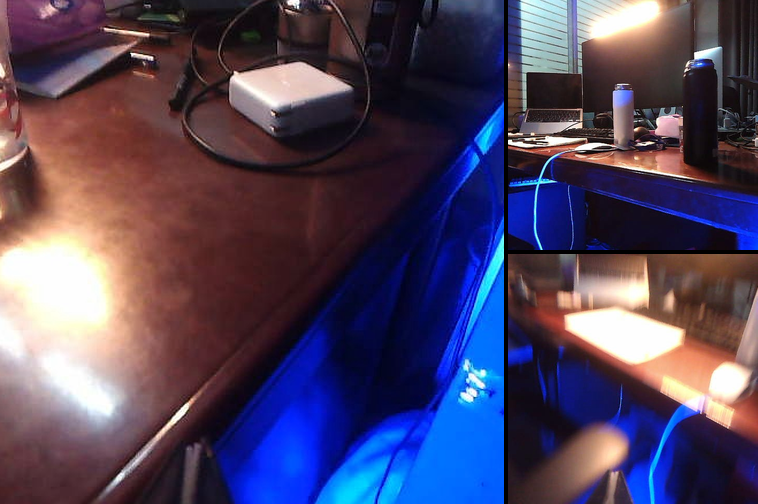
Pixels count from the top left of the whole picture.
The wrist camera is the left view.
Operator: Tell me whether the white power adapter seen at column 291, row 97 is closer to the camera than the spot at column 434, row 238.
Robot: Yes
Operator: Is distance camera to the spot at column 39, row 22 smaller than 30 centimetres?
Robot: No
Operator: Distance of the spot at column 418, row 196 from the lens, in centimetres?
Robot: 36.2
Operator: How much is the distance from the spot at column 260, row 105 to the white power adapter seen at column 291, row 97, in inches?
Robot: 1.0
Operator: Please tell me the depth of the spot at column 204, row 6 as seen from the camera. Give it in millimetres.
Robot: 585
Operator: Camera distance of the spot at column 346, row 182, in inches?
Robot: 14.3
